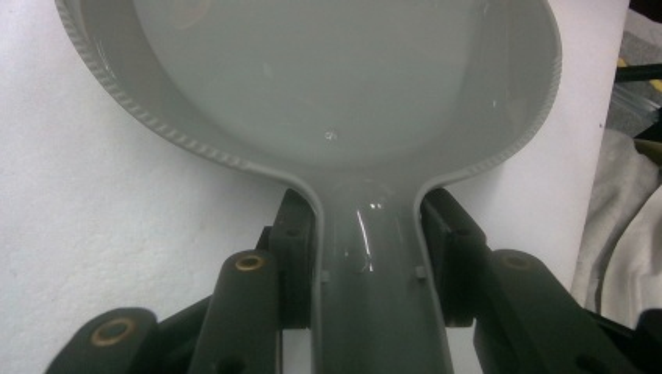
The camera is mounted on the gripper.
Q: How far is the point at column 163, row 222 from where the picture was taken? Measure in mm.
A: 113 millimetres
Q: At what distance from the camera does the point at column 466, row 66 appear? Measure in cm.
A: 16.2 centimetres
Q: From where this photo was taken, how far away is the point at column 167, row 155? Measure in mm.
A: 121 millimetres
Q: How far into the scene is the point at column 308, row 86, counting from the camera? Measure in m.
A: 0.127 metres
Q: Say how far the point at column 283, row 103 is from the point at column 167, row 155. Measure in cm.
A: 4.5 centimetres
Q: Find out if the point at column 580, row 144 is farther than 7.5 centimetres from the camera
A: Yes
